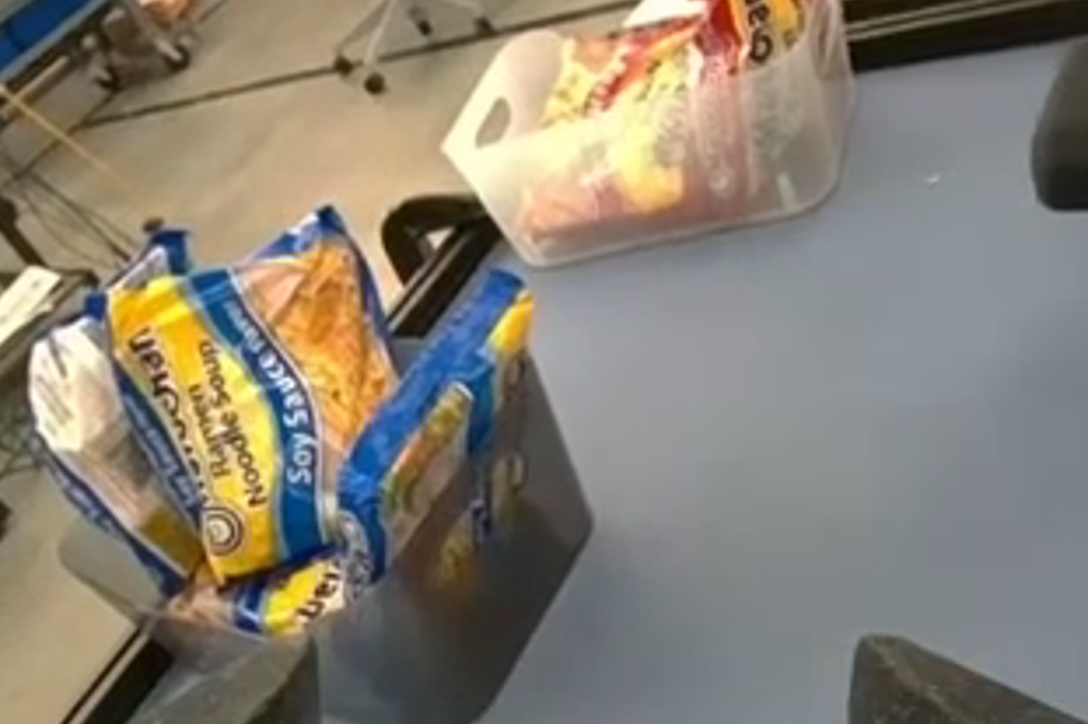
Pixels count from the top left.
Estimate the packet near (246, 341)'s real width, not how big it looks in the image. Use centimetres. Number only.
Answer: 10.4
